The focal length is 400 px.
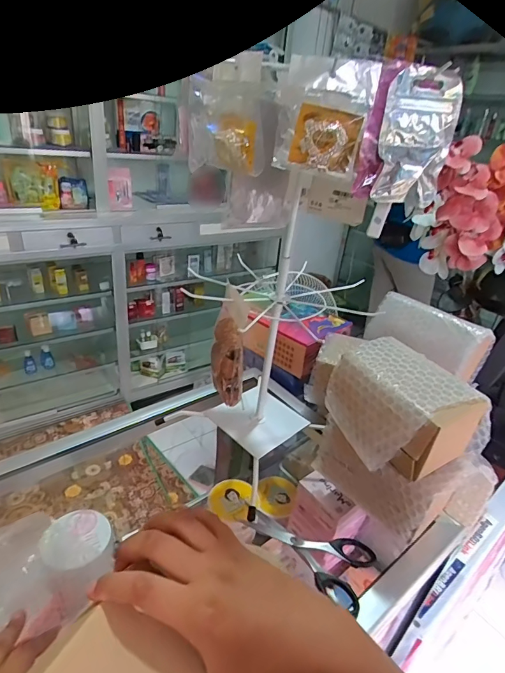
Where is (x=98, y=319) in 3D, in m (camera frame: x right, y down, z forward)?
(-0.712, -0.078, 1.869)

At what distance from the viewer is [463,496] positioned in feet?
1.871

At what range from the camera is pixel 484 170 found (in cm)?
88.8

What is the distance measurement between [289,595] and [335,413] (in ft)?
0.764

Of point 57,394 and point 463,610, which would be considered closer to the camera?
point 463,610

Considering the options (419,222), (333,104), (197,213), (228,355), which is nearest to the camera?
(333,104)

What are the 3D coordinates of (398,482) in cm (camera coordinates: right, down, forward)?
(15.4, 15.4, 42.7)

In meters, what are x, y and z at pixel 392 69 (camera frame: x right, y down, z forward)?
(0.103, -0.196, 0.296)

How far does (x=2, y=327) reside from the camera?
1616 millimetres

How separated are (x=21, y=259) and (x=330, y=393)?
5.082 feet

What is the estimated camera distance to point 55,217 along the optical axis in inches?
65.14

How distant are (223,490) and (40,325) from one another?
138.7 centimetres

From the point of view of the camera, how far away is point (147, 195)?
6.720ft

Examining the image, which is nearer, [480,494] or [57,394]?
[480,494]

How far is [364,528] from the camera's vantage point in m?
0.608

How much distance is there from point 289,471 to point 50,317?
1415mm

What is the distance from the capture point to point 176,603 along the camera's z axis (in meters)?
0.235

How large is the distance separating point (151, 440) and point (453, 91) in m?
1.819

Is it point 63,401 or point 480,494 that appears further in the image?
point 63,401

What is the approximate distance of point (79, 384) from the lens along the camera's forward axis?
1.921 m

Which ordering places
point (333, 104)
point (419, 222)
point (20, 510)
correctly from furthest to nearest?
point (20, 510), point (419, 222), point (333, 104)

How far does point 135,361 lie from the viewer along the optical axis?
6.804 ft

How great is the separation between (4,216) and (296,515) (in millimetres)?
1532
